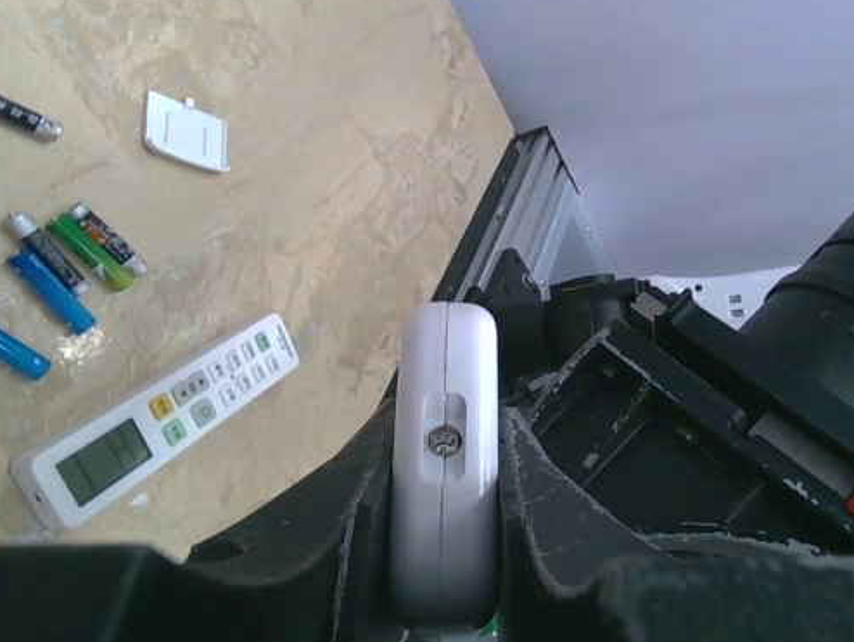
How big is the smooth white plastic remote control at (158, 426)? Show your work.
Physical size: about 14.7 cm
Edges: (29, 501), (294, 349)
Apparent size = sqrt((294 - 29)^2 + (501 - 349)^2) = 305 px
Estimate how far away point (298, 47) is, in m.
0.46
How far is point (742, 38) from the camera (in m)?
0.64
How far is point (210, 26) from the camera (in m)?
0.40
